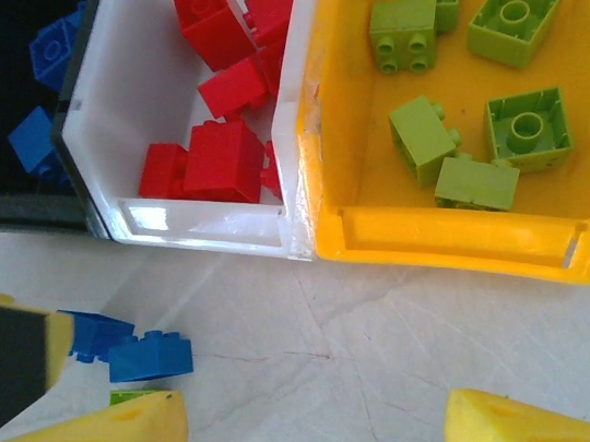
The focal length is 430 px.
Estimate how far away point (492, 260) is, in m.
0.17
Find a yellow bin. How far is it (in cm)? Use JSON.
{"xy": [564, 233], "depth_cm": 16.0}
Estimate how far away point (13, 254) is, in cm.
31.0
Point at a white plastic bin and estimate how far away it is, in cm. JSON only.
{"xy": [136, 97], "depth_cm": 23.4}
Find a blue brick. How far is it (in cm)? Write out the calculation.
Pixel: (157, 356)
Endpoints: (147, 332), (152, 379)
Size in the image = sqrt((152 - 147)^2 + (379 - 332)^2) = 47 px
Physical size: about 2.4 cm
Depth = focal length * physical size / size in the image = 430 * 2.4 / 47 = 22.0 cm
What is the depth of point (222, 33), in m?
0.25
